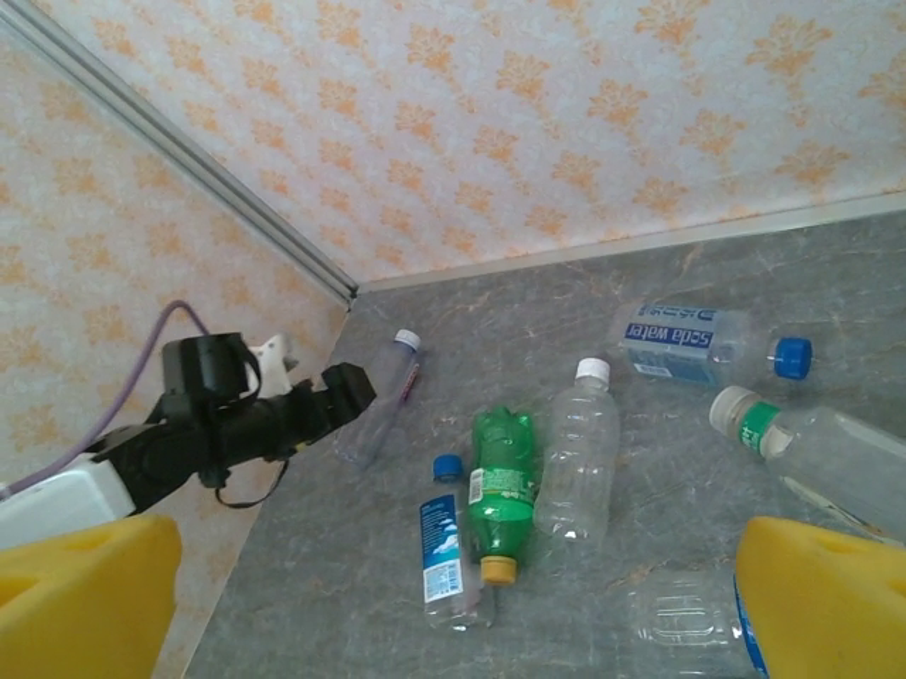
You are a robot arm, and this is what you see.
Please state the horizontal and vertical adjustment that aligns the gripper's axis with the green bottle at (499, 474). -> It's 0.036 m to the right and 0.259 m down in the gripper's frame.
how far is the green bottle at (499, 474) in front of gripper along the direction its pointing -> 0.325 m or so.
